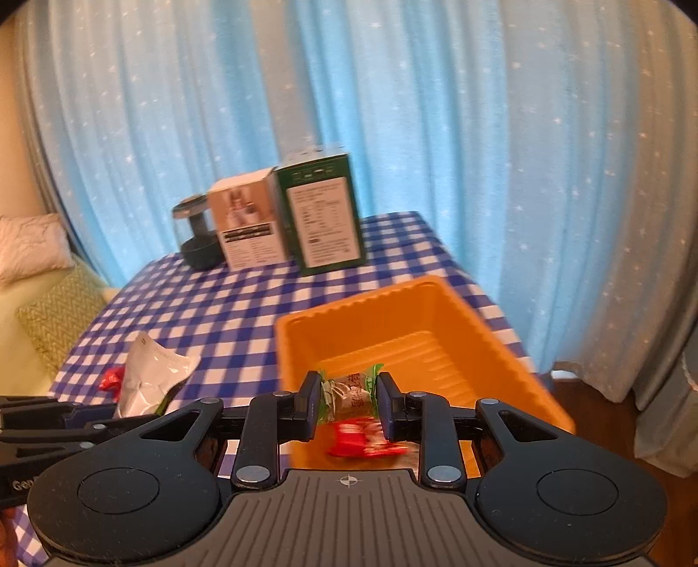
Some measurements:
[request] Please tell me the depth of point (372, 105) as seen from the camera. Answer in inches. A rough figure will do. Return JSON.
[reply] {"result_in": 26}
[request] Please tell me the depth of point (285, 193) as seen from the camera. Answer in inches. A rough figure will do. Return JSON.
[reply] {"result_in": 20}
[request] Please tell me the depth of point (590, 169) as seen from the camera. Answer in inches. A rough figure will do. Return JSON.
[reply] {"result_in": 25}
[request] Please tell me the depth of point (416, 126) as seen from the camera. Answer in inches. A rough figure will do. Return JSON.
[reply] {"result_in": 27}
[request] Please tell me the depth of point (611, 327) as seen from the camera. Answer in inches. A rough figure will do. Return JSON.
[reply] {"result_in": 35}
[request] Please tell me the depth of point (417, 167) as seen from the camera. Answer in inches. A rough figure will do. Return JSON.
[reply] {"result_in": 29}
